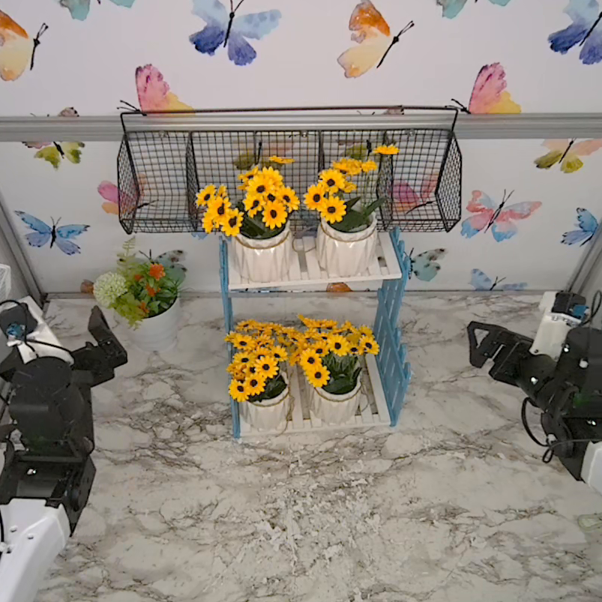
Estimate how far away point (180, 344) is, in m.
1.141
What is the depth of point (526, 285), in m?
1.269
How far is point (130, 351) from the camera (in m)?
1.143
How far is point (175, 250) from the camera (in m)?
1.192
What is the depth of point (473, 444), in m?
1.005
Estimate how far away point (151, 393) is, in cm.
108.0
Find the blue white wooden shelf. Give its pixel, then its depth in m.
(366, 302), 1.223 m
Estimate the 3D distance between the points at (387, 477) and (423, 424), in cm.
13.1
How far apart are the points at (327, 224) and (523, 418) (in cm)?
39.1
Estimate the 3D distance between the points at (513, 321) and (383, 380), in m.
0.342
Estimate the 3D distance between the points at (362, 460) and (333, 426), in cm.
7.8
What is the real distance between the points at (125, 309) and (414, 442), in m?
0.567
